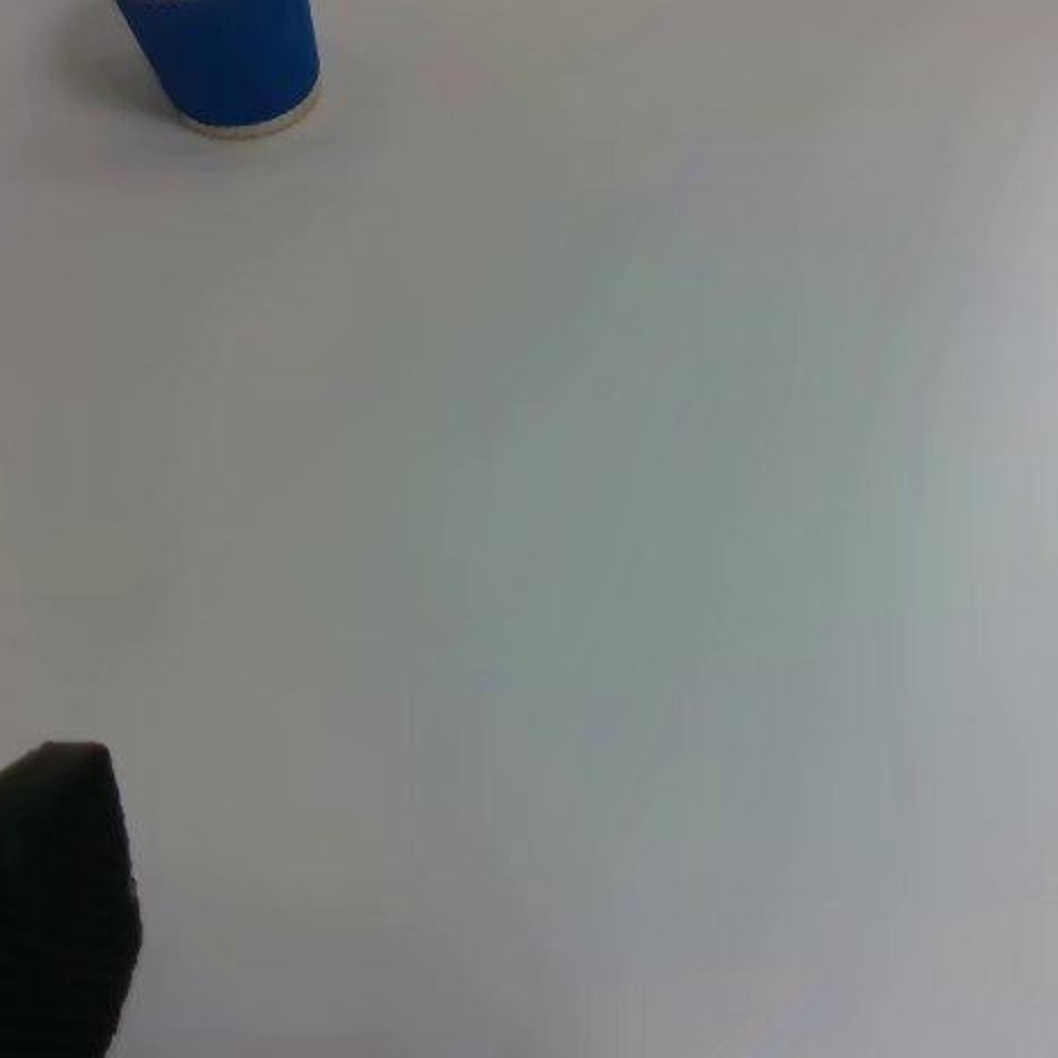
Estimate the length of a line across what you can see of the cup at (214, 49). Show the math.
Actual span: about 6.0 cm
Edges: (140, 49), (316, 49)
Apparent span = 316 - 140 = 176 px
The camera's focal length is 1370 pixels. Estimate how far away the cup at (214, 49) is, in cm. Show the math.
Depth = focal length * actual span / apparent span = 1370 * 6.0 / 176 = 46.7 cm
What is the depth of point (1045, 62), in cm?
52.1
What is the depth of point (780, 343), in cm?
43.7
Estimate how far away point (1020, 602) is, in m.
0.372
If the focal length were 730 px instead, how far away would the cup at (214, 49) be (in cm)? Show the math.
Depth = focal length * actual span / apparent span = 730 * 6.0 / 176 = 24.9 cm
